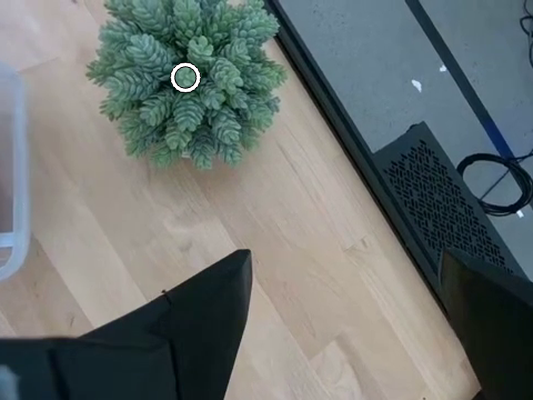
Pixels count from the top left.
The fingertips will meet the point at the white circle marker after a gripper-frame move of 9.4 cm to the left, 5.0 cm up and 15.6 cm forward.
